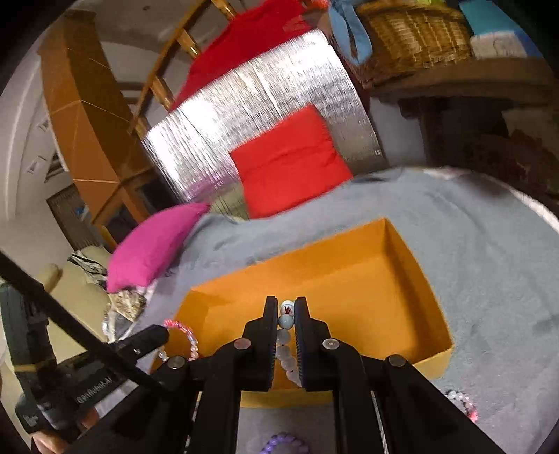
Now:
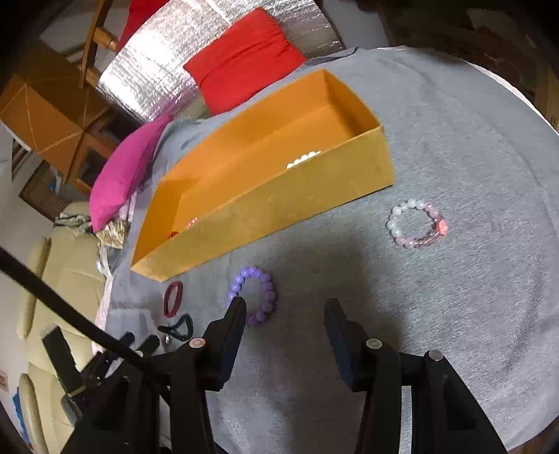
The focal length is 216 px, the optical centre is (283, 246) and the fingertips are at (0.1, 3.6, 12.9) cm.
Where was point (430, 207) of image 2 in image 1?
[467, 399]
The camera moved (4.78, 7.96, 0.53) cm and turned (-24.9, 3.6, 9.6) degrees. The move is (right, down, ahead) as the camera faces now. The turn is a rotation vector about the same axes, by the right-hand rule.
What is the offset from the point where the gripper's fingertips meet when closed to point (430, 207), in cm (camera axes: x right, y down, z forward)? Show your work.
In image 1: (467, 399)
Lens distortion: too large to triangulate
Estimated depth: about 14.1 cm
Right of the camera: about 11.8 cm
Down from the camera: about -3.1 cm
From the fingertips = (right, down, depth) - fingertips = (11.8, -3.1, 14.1) - (0.1, 3.6, 12.9) = (11.7, -6.7, 1.2) cm
Between the fingers? no
